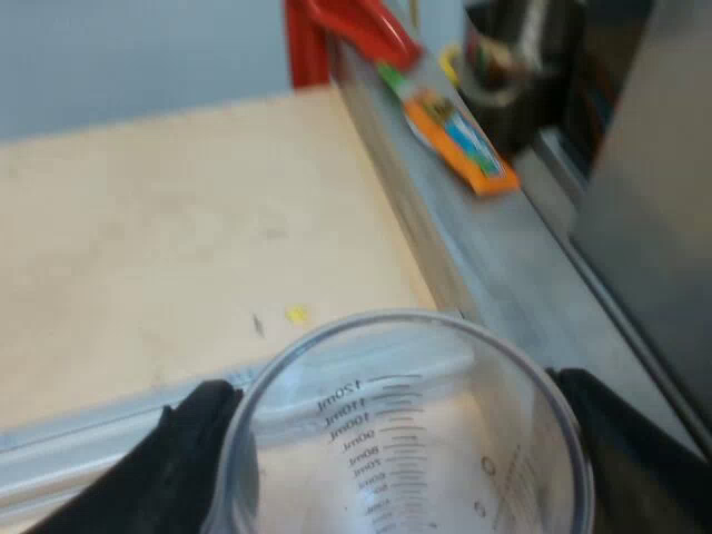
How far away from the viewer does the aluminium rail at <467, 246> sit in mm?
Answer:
316 millimeters
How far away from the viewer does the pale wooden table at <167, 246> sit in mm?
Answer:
394 millimeters
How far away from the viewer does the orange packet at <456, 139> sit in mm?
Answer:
351 millimeters
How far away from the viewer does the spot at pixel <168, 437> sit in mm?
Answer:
95 millimeters
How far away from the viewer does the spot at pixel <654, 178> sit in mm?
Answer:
251 millimeters
